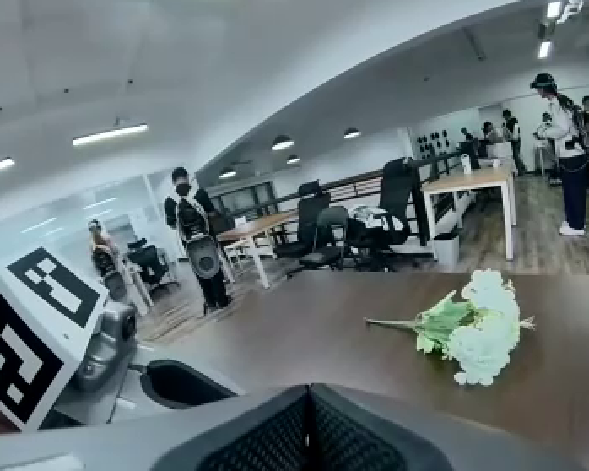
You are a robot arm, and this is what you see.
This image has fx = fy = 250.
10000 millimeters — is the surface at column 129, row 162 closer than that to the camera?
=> Yes.
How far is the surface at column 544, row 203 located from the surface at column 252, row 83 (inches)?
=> 179.0
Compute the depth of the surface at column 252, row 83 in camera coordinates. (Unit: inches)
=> 137.0
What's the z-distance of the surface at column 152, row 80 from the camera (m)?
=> 3.895
